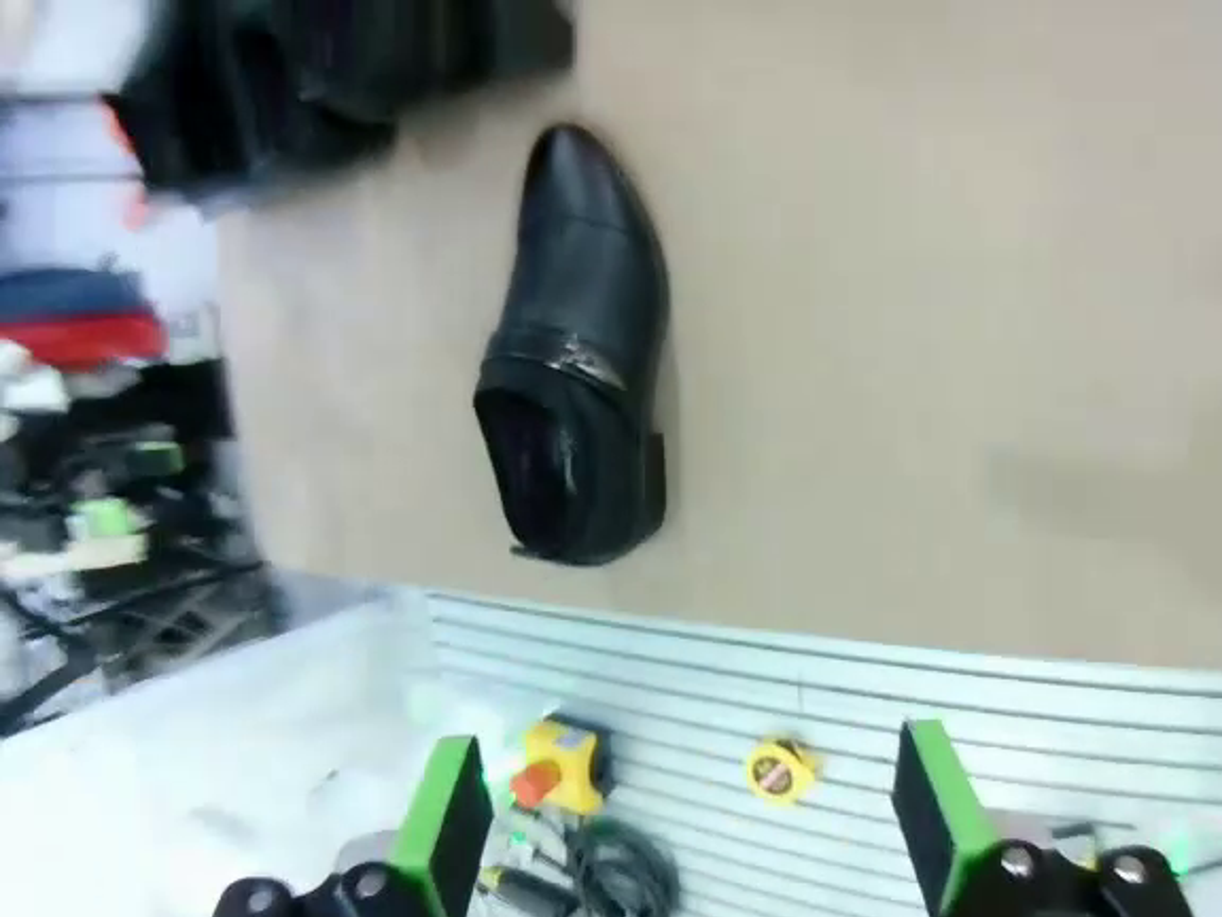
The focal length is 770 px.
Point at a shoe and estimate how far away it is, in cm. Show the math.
Pixel: (563, 402)
Endpoints: (489, 343), (661, 346)
Size in pixels = √((661 − 489)² + (346 − 343)²) = 172 px
True size ≈ 10.1 cm
Depth = focal length × true size / size in pixels = 770 × 10.1 / 172 = 45.2 cm
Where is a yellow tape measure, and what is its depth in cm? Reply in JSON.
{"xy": [779, 769], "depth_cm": 64.1}
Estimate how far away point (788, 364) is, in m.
0.427
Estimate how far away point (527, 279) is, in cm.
43.2
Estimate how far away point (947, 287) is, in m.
0.368
